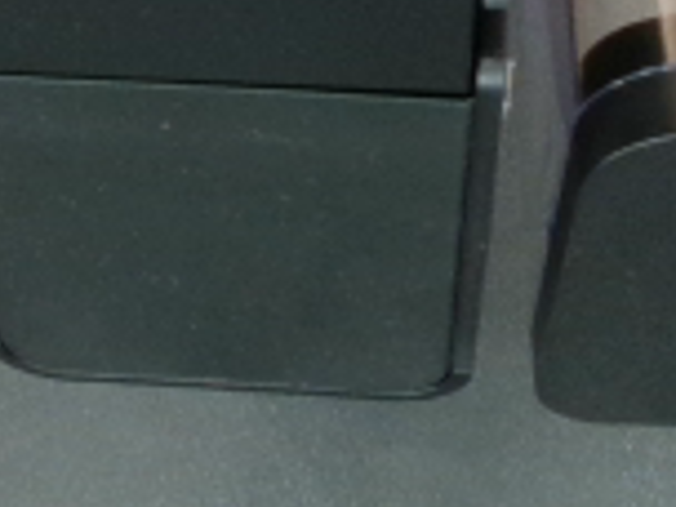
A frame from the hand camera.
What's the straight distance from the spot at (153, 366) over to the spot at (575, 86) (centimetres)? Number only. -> 13.4
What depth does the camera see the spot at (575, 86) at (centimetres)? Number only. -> 26.4
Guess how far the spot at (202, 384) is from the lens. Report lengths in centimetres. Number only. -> 34.8
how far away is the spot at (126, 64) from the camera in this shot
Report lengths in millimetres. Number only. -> 237
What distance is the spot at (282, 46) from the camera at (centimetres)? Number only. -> 22.9
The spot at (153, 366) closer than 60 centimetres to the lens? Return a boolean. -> true
